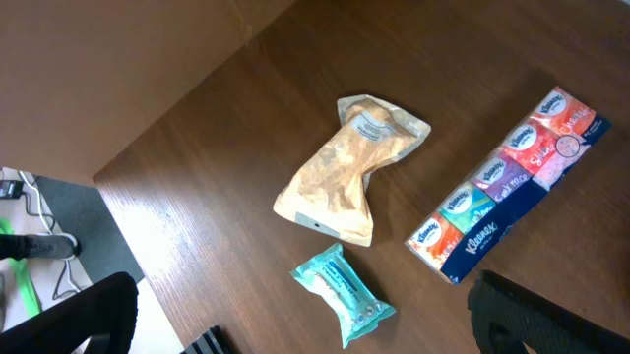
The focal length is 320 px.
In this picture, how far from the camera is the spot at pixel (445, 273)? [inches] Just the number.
14.5
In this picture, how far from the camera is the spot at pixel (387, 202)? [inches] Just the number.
17.8
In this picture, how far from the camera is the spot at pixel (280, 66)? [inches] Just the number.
21.4
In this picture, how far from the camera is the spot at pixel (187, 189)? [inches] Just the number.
20.7
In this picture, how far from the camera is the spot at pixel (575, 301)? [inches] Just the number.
14.8
